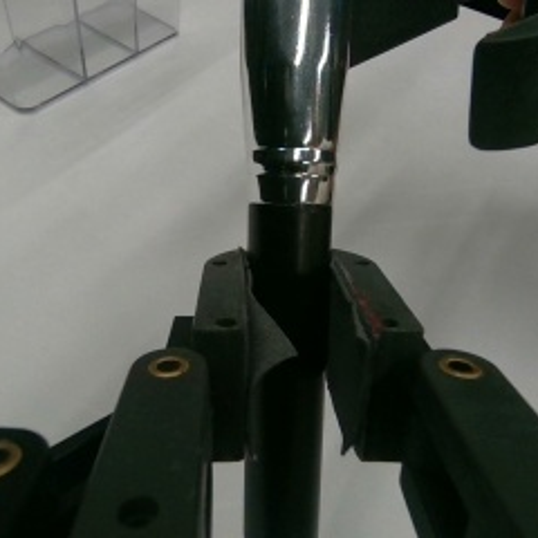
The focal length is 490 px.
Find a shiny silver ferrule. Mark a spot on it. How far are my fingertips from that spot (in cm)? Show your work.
Where the fingertips would meet: pixel (279, 301), depth ≈ 11.4 cm
Shiny silver ferrule: pixel (294, 36), depth ≈ 8.0 cm
Ahead = object depth − fingertip depth = 8.0 − 11.4 = -3.4 cm
Right of the fingertips ≈ 0.0 cm
Down from the fingertips ≈ -4.6 cm
Total distance = √(ahead² + right² + down²) = √((-3.4)² + 0.0² + (-4.6)²) = 5.7 cm
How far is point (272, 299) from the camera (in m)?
0.087
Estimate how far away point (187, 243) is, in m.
0.221
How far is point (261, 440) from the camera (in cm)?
9.2
